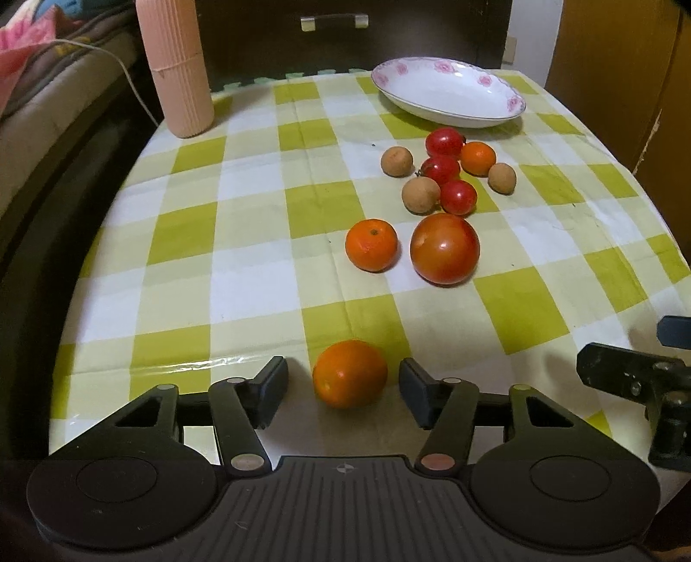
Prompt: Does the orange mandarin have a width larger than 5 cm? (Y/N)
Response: N.

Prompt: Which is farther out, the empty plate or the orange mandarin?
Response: The empty plate is the farther one.

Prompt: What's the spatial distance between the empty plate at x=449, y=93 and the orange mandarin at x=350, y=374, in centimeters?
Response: Close to 37.4 cm.

